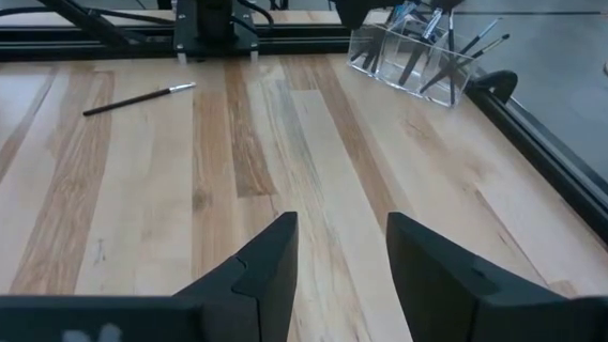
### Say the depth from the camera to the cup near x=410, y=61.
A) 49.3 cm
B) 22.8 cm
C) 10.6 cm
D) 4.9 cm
A

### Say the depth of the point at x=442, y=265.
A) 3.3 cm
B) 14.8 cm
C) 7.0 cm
C

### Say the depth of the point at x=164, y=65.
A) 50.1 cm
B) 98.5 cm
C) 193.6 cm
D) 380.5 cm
A

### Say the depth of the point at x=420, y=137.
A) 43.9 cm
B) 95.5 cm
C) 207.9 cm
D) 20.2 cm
A

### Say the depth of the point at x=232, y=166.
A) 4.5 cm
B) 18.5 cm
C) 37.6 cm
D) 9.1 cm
C

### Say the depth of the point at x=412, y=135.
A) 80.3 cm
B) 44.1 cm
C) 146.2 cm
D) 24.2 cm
B

